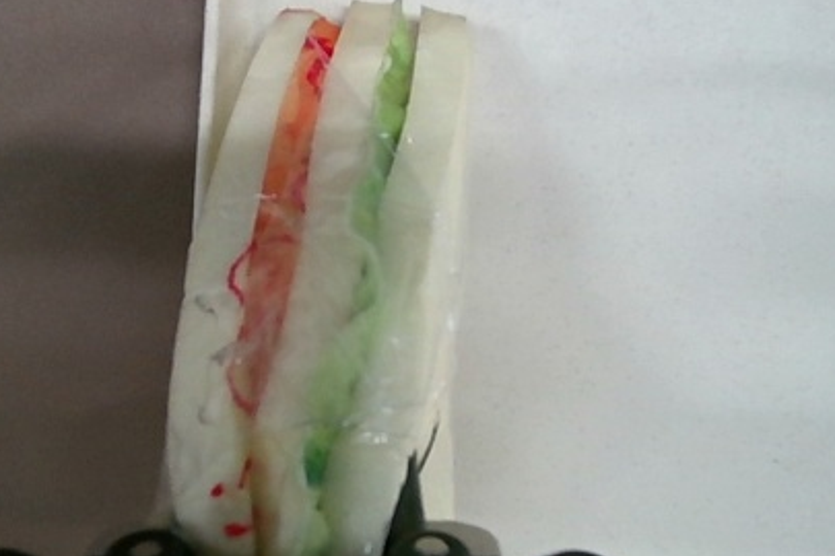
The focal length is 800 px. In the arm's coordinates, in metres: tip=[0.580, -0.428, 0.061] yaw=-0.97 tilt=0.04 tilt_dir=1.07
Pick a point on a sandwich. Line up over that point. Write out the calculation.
Sandwich: pixel (324, 340)
Going straight down, the gripper lands at: (313, 484)
Error right in the picture ≈ 0.006 m
Error up in the picture ≈ 0.040 m
Picture right, in the arm's axes = (cos(yaw), sin(yaw)) = (cos(-0.97), sin(-0.97)) = (0.565, -0.825)
Picture up, in the arm's axes = (-sin(yaw), cos(yaw)) = (0.825, 0.565)
Move = error right * picture right + error up * picture up = 0.006 * (0.565, -0.825) + 0.040 * (0.825, 0.565) = (0.036, 0.018) m
New position = tip + move = (0.580, -0.428) + (0.036, 0.018) = (0.616, -0.410) m
Length of the move = sqrt(0.036^2 + 0.018^2) = 0.040 m
Lined up already (within 0.02 m)? 0.040 >= 0.02, so no
